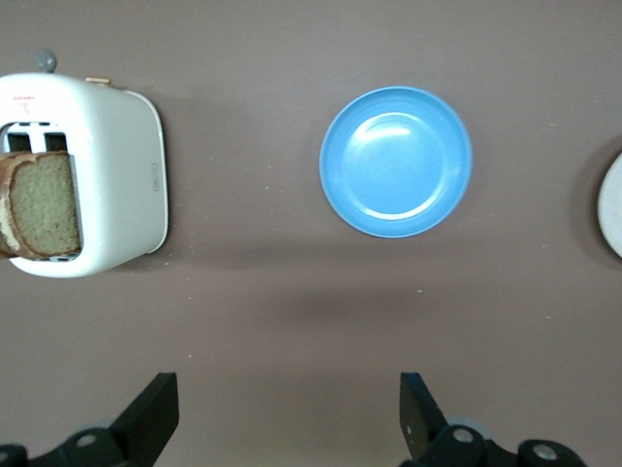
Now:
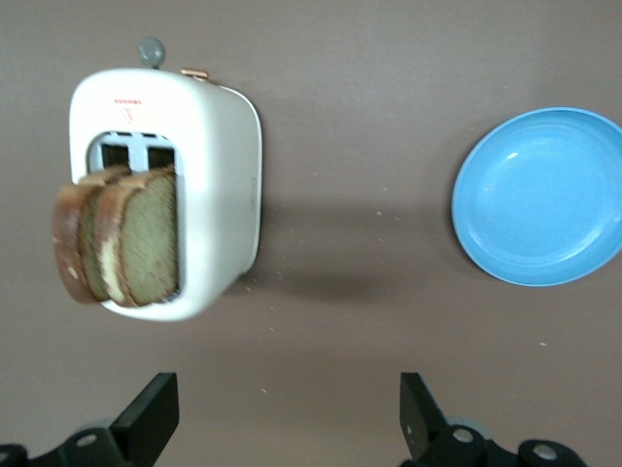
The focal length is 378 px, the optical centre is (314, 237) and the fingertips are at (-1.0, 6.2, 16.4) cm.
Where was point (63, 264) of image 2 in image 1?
out of view
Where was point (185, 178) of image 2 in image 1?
[75, 157]
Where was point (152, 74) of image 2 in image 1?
[44, 76]
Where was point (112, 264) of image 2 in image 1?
[5, 216]
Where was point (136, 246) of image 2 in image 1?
[30, 206]
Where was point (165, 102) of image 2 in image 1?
[53, 97]
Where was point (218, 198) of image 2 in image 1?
[106, 173]
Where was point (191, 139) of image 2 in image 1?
[76, 125]
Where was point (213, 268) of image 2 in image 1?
[107, 229]
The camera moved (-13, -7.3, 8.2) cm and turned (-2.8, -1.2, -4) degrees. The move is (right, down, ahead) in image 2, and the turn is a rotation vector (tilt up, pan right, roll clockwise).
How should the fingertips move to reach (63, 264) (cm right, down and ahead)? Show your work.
In image 1: out of view, so can't triangulate
Estimated depth ≈ 27.1 cm
Right of the camera ≈ -18.2 cm
Down from the camera ≈ 1.9 cm
From the fingertips = (right, down, depth) - fingertips = (-18.2, 1.9, 27.1) - (-1.0, 6.2, 16.4) = (-17.2, -4.3, 10.7) cm
Between the fingers? no
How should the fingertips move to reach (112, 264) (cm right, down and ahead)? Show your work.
In image 1: (5, 216)
Lens distortion: small
Without the rotation = (5, 216) rotated by (2.8, 1.2, 4) degrees = (19, 177)
Parallax in x = 19 - 112 = -93 px
Pixels from centre = 19 - 314 = -295 px
Depth = (focal length × move right - pixels from centre × move ahead) / parallax = (378 × (-13) - (-295) × 8.2) / (-93) = (-4914 - (-2419)) / (-93) = -2495 / (-93) = 26.8 cm
Right of the camera = (x - centre x) × depth / focal length = (112 - 314) × 26.8 / 378 = -14.3 cm
Down from the camera = (y - centre y) × depth / focal length = (264 - 237) × 26.8 / 378 = 1.9 cm
From the fingertips = (right, down, depth) - fingertips = (-14.3, 1.9, 26.8) - (-1.0, 6.2, 16.4) = (-13.3, -4.3, 10.4) cm
Between the fingers? no
